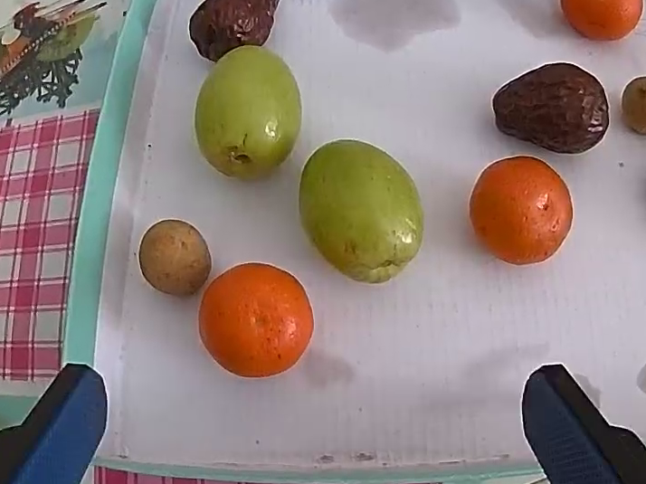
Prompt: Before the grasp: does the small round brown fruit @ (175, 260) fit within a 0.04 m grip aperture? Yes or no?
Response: yes

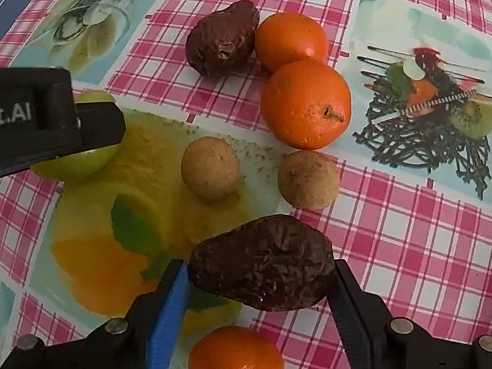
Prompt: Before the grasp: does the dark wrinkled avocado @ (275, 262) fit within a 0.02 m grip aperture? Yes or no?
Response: no

